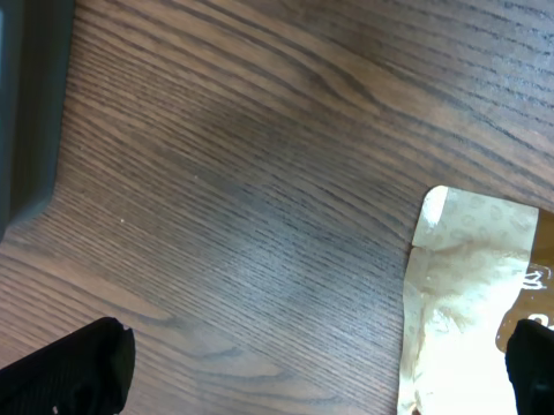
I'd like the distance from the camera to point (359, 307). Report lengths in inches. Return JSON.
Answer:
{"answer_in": 7.1}
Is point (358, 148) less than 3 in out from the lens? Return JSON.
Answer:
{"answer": false}
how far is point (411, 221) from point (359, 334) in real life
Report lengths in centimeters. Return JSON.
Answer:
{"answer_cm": 6.6}
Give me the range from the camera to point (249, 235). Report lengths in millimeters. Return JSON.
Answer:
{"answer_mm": 183}
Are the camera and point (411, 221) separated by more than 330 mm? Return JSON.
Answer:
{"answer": false}
